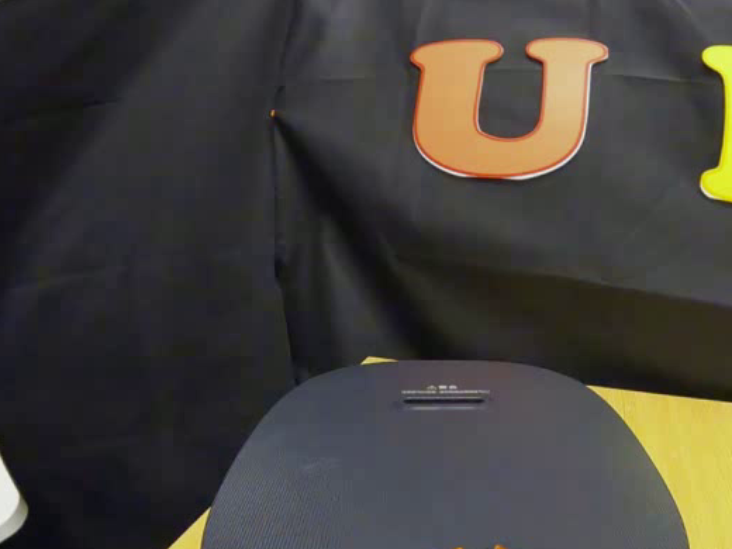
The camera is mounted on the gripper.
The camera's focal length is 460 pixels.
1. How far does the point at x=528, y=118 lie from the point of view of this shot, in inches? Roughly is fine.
~23 inches
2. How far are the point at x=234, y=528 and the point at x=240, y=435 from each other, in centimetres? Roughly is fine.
~73 centimetres
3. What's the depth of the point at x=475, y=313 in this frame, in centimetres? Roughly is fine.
~67 centimetres
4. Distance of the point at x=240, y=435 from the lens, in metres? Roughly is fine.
~0.81 metres
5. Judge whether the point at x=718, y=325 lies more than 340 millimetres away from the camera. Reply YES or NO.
YES
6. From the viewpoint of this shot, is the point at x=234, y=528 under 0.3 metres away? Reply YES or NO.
YES
